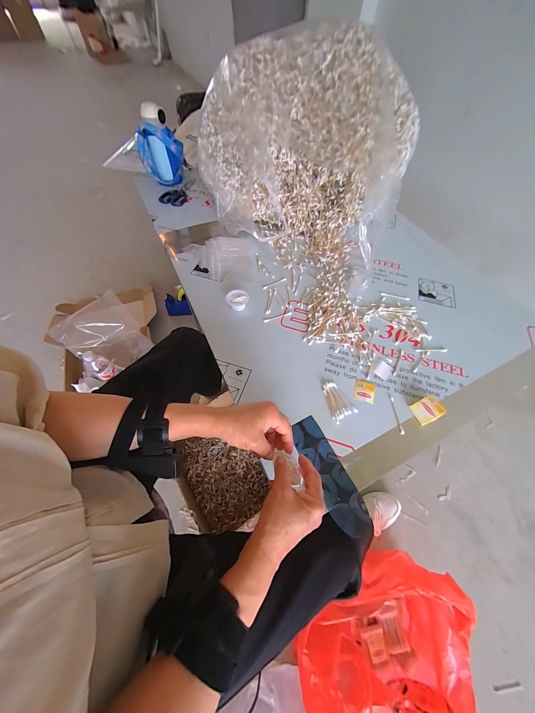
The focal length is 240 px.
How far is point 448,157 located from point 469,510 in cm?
124.6

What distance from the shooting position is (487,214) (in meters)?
1.060

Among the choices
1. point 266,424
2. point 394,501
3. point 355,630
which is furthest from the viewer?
point 394,501

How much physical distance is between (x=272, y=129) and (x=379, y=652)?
1299mm

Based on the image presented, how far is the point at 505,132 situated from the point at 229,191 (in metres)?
0.945

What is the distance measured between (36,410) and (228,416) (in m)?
0.195

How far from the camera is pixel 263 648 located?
0.921ft

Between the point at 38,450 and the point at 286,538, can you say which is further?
the point at 286,538

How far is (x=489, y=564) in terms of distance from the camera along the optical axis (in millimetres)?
714

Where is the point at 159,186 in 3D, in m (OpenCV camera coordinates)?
(-0.407, -0.640, 0.909)

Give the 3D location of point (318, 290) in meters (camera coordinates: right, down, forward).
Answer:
(0.135, -0.173, 0.631)

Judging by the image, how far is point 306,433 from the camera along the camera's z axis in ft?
1.490

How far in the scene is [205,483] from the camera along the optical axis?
74.9 centimetres

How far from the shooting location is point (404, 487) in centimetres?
80.9

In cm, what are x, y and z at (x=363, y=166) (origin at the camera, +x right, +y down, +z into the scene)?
(23.4, -46.1, 58.6)

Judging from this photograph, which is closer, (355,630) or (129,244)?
(355,630)

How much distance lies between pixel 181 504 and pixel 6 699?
71.3 centimetres

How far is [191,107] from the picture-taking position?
956mm

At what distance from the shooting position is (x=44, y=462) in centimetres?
20.0

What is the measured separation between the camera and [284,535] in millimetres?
269

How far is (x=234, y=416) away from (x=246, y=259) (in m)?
0.513

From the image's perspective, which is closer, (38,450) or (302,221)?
(38,450)

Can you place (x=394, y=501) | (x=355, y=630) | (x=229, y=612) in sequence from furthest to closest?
(x=394, y=501), (x=355, y=630), (x=229, y=612)
